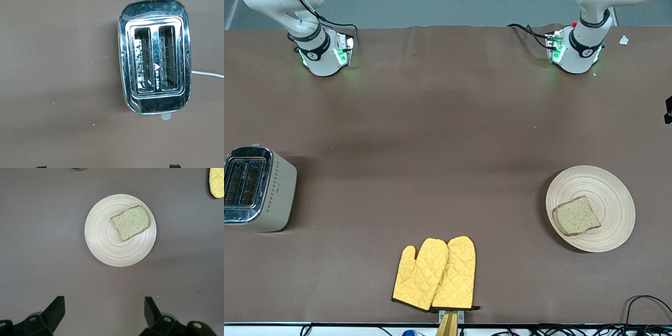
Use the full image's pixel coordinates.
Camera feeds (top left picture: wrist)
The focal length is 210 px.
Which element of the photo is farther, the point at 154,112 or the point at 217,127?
the point at 217,127

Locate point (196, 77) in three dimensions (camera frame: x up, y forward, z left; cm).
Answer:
(1.9, 61.7, -25.9)

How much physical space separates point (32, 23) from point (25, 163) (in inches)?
17.58

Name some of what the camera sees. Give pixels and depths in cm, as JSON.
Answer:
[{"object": "toaster", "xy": [156, 55], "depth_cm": 44.6}]

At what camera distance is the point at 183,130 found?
0.642m

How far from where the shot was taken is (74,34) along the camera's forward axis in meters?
0.618

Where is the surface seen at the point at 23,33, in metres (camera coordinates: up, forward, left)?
(0.146, 0.624, 0.259)

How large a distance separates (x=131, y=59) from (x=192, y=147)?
15.55 inches

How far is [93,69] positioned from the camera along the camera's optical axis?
2.064ft

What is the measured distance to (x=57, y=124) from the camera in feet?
2.157

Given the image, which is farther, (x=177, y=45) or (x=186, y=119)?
(x=186, y=119)

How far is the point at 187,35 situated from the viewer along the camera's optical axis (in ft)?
1.438

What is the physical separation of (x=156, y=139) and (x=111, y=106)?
0.182 m

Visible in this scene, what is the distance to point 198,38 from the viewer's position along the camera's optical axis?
60.2 centimetres

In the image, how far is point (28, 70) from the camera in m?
0.638

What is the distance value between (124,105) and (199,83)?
241 millimetres

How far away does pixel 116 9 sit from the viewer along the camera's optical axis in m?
0.603
